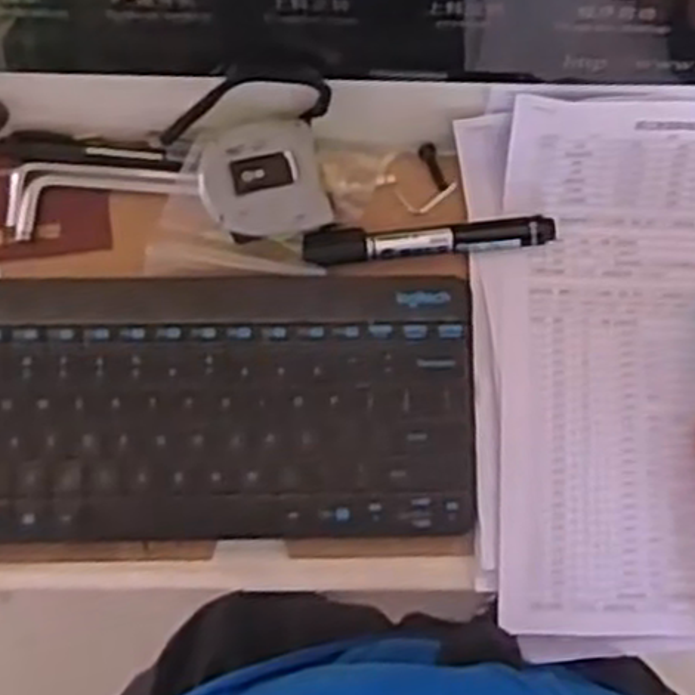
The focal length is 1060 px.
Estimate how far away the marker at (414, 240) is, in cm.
58.0
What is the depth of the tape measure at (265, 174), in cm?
56.5
